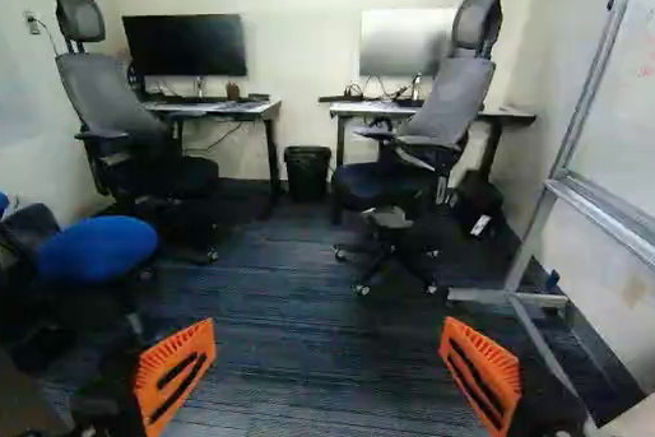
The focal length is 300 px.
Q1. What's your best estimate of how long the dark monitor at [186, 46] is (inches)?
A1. 31.9

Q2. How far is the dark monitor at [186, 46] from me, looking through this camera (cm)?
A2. 209.5

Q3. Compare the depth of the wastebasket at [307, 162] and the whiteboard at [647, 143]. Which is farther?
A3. wastebasket

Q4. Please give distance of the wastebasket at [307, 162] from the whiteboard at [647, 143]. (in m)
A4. 1.968

